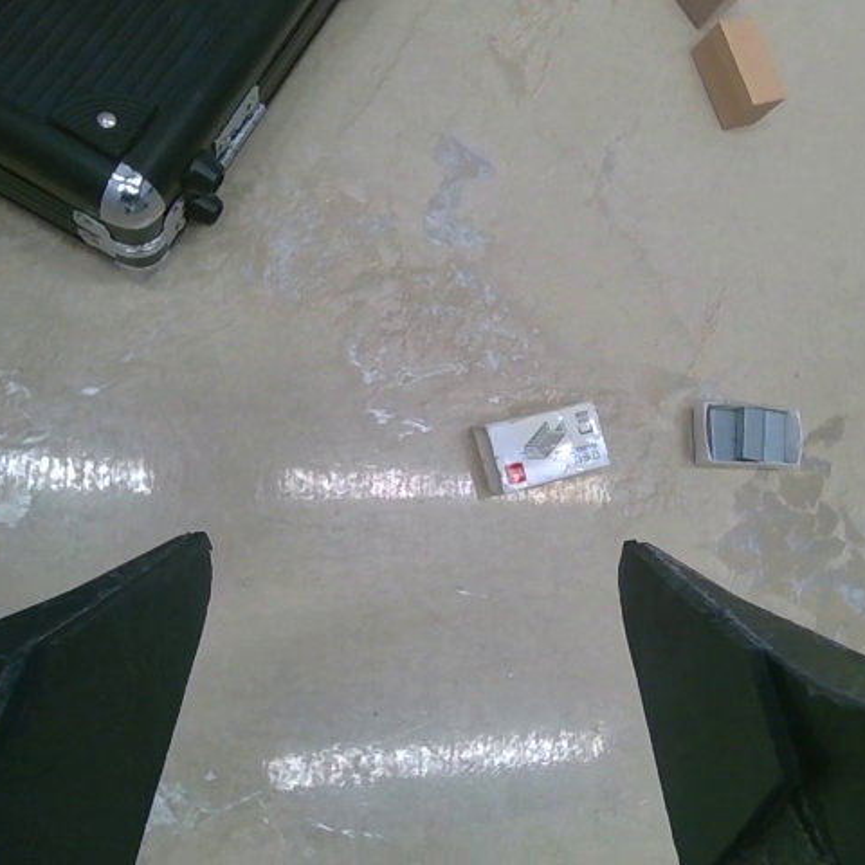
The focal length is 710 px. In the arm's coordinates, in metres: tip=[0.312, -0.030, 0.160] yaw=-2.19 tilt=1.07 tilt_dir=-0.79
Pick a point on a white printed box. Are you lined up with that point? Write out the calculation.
White printed box: at (552, 446)
Where the gripper would land if lowered straight down: (324, 567)
Error right in the image ≈ 0.095 m
Error up in the image ≈ 0.053 m
Image right, in the arm's axes = (cos(yaw), sin(yaw)) = (cos(-2.19), sin(-2.19)) = (-0.580, -0.814)
Image up, in the arm's axes = (-sin(yaw), cos(yaw)) = (0.814, -0.580)
Move = error right * image right + error up * image up = 0.095 * (-0.580, -0.814) + 0.053 * (0.814, -0.580) = (-0.012, -0.108) m
Goal = tip + move = (0.312, -0.030) + (-0.012, -0.108) = (0.300, -0.138) m
Length of the move = sqrt((-0.012)^2 + (-0.108)^2) = 0.109 m
Lined up (within 0.02 m)? 0.109 >= 0.02, so no
